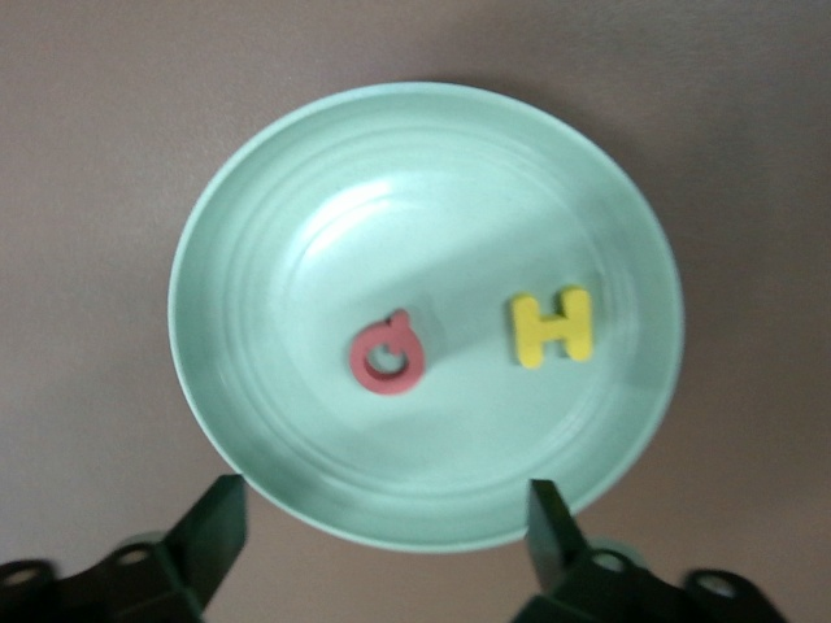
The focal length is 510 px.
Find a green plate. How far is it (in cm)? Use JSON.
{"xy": [234, 390], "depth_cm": 22.5}
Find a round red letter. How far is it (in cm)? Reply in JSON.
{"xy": [386, 354], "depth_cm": 22.0}
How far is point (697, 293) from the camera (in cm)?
21.0
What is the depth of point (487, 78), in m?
0.185
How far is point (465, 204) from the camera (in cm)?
19.7
